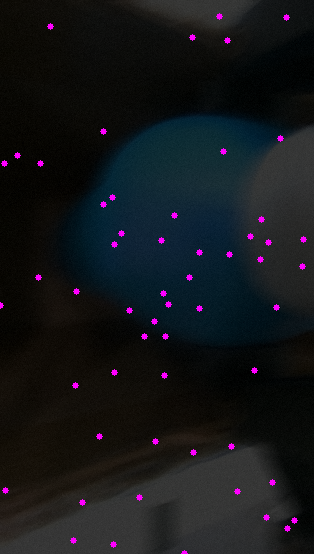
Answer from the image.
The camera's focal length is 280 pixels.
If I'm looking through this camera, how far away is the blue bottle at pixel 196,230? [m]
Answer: approx. 0.060m
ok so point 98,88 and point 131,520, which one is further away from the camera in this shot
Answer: point 131,520
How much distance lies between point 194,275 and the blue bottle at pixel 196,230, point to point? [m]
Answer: approx. 0.009m
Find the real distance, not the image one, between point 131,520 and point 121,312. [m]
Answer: approx. 0.187m
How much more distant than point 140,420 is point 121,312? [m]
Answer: approx. 0.150m
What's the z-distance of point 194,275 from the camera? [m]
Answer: approx. 0.061m
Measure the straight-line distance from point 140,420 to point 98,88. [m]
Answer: approx. 0.092m
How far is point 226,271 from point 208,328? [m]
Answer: approx. 0.015m
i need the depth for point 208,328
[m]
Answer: approx. 0.067m
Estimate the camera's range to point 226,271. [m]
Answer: approx. 0.060m
